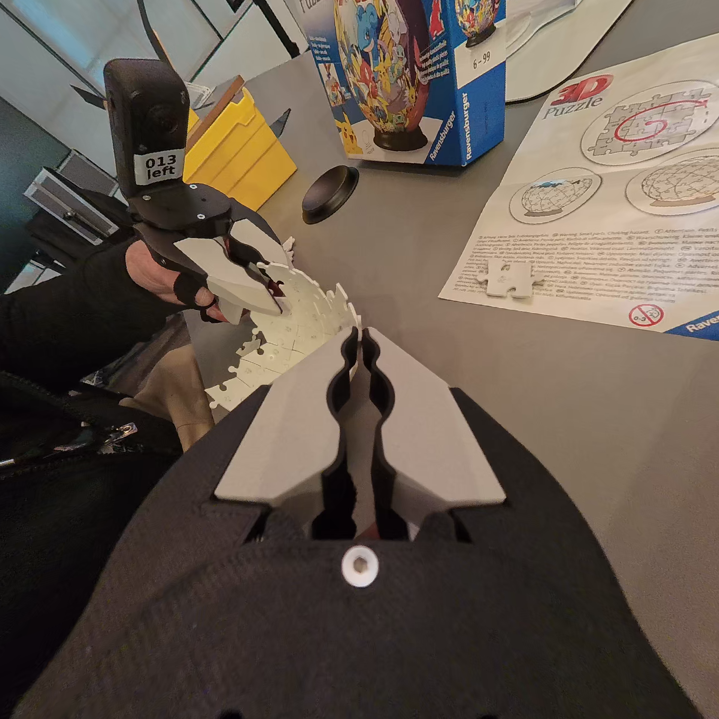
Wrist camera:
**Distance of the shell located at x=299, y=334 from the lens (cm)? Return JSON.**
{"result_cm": 22.6}

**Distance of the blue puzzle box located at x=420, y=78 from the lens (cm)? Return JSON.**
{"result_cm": 22.7}

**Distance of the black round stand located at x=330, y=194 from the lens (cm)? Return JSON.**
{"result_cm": 36.4}

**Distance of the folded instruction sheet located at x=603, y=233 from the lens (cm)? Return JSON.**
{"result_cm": 17.0}

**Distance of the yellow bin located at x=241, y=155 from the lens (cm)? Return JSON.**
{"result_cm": 46.0}

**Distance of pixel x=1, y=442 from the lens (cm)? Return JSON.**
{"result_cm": 22.3}

